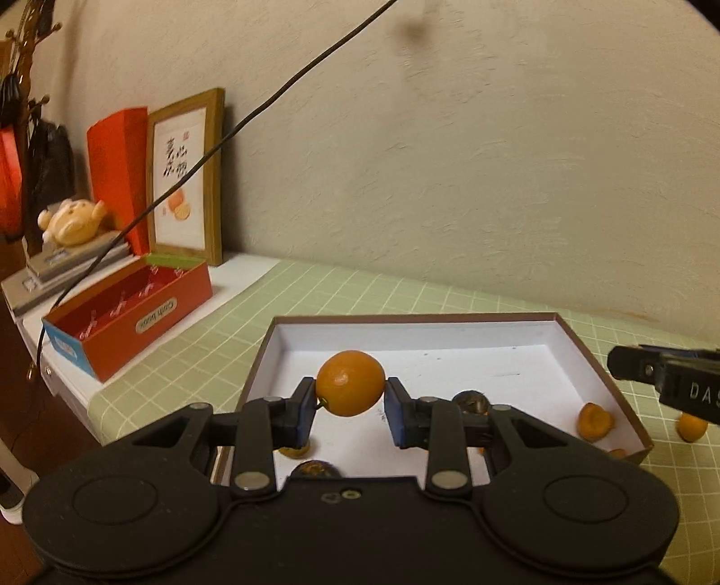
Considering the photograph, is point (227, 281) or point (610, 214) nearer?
point (610, 214)

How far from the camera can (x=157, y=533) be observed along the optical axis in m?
0.04

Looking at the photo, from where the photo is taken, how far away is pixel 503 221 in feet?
1.46

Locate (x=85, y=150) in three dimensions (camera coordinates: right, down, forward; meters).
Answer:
(-0.920, -0.530, 0.781)

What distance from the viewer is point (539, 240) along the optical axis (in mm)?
433

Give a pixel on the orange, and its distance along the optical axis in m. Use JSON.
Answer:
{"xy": [350, 382], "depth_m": 0.139}

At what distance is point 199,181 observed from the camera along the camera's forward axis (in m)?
0.56

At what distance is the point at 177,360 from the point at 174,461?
34.0 centimetres

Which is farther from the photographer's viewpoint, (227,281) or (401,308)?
(227,281)

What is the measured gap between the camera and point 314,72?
17.59 inches

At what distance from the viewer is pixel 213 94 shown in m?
0.48

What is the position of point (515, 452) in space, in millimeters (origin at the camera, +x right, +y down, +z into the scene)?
(39, 35, 68)

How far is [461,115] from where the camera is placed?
400 mm

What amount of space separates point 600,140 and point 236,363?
555mm

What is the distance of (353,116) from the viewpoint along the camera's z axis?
462mm

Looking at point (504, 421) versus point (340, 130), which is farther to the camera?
point (340, 130)

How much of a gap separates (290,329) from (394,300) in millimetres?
165

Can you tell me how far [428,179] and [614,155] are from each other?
29.0 centimetres
